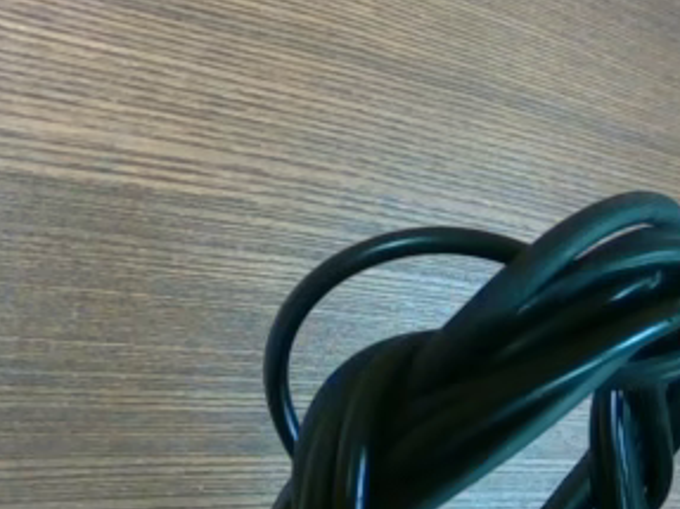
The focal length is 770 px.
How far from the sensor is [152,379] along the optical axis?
8.91 inches

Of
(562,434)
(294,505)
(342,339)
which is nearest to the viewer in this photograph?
(294,505)

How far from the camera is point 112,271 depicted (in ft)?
0.726

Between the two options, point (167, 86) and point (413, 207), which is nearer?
point (167, 86)

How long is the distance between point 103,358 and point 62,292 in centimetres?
2.2

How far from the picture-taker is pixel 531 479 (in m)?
0.298

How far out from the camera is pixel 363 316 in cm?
26.4

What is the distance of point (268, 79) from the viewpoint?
0.247 m

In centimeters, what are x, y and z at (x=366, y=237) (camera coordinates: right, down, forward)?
(0.9, -0.5, 26.2)

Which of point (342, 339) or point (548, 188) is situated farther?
point (548, 188)

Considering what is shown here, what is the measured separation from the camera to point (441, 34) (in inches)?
11.03

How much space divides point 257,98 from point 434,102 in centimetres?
6.9

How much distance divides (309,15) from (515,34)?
0.088 m

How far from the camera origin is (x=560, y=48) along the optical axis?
0.309m

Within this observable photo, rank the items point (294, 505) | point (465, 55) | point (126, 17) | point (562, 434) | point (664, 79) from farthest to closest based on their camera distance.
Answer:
point (664, 79) > point (562, 434) > point (465, 55) > point (126, 17) > point (294, 505)

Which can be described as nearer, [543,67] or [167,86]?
[167,86]

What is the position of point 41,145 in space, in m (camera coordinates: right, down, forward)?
(-0.083, -0.030, 0.213)

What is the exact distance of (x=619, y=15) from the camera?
0.325m

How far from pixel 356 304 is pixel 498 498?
0.097 m

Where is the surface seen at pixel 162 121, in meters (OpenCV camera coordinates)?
(-0.053, -0.039, 0.230)

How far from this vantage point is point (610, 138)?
0.321m

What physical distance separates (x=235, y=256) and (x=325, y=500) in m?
0.160

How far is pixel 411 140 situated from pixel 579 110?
0.277 ft
